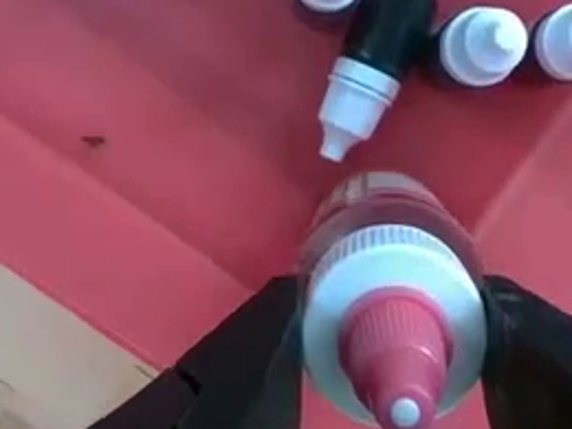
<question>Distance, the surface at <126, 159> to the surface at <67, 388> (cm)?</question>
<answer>~6.4 centimetres</answer>
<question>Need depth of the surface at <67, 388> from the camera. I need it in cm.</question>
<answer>~19.7 centimetres</answer>
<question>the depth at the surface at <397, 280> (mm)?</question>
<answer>~97 millimetres</answer>
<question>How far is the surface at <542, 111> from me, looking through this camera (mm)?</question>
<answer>~189 millimetres</answer>
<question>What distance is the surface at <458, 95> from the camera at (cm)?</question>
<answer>~19.0 centimetres</answer>
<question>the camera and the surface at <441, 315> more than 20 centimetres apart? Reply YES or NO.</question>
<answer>NO</answer>
